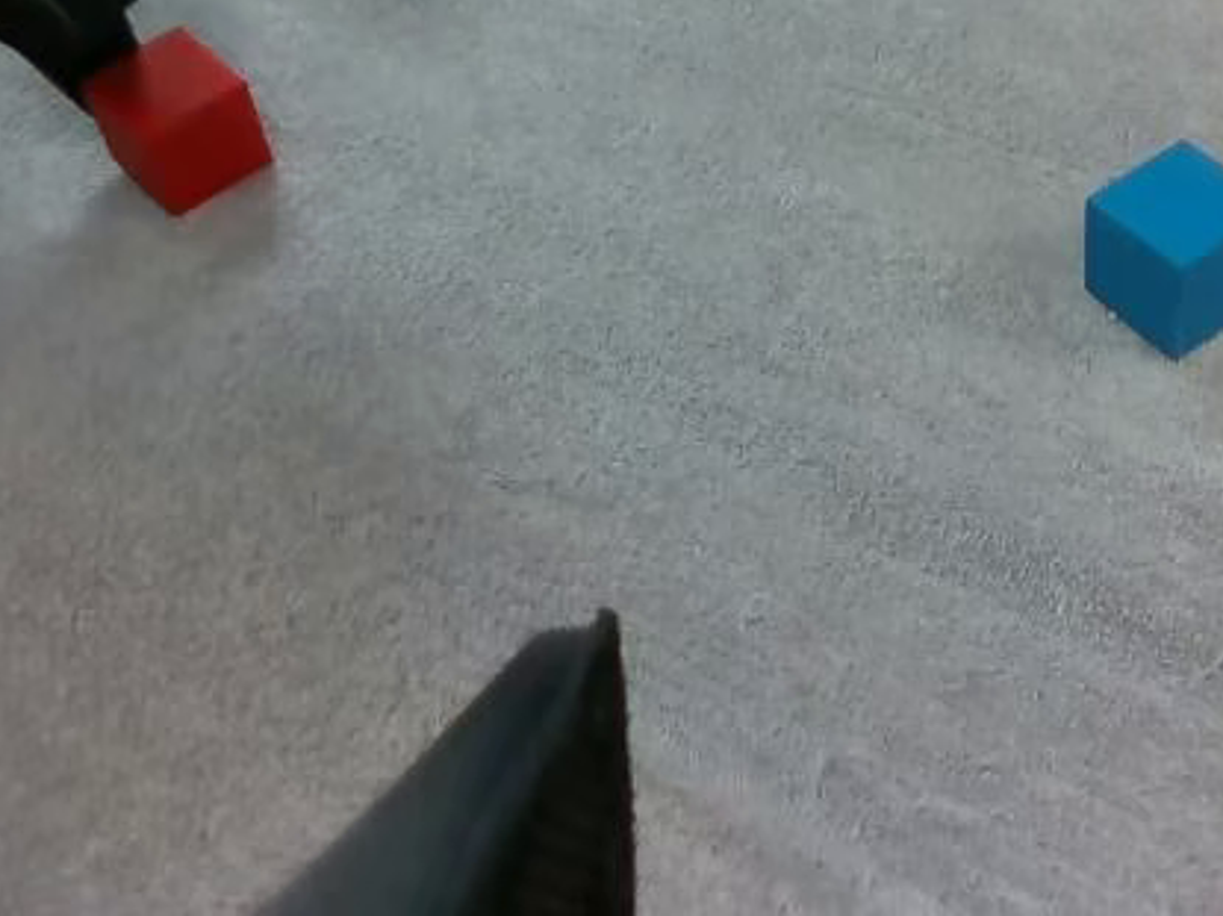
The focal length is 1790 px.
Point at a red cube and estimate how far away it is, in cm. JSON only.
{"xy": [172, 107], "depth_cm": 59.2}
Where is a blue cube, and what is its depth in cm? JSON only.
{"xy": [1183, 231], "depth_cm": 51.9}
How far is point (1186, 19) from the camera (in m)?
0.651
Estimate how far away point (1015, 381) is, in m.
0.532
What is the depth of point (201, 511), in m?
0.517
